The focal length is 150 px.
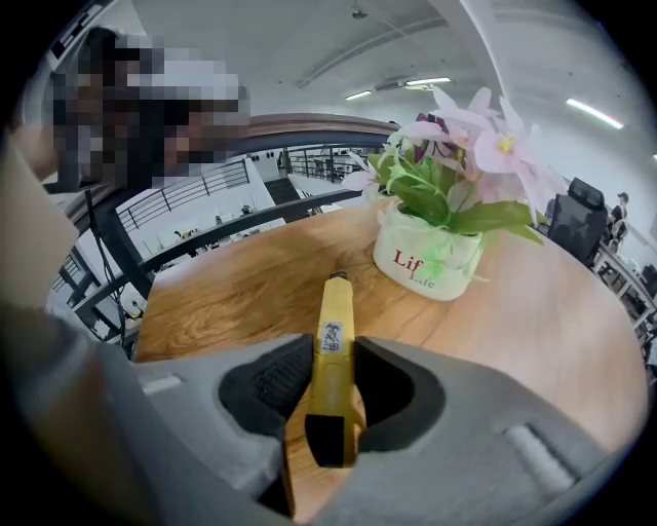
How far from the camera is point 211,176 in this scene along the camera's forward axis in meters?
3.648

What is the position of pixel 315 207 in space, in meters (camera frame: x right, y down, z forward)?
(-0.050, -0.161, 0.460)

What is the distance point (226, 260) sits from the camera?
224mm

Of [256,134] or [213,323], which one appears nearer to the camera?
[213,323]

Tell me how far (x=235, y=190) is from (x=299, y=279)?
548.1cm

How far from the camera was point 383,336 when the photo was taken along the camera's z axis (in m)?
0.139

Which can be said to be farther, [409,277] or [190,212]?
[190,212]

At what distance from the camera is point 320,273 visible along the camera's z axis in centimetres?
20.2

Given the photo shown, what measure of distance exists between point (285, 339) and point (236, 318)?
92mm

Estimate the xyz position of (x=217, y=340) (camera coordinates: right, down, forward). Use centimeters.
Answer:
(-11.8, 8.4, 12.7)

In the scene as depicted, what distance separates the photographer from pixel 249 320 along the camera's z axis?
0.148 meters

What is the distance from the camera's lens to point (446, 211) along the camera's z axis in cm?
10.6

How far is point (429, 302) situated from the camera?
162 millimetres

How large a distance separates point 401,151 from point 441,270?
0.115 m

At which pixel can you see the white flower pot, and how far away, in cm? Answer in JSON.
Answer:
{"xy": [426, 262], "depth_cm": 14.2}

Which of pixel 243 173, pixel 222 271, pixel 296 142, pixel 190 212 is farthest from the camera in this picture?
pixel 243 173

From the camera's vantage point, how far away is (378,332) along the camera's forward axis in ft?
0.466

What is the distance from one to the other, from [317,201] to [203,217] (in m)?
5.300

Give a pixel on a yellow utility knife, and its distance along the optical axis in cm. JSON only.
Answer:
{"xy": [335, 308], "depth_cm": 13.3}
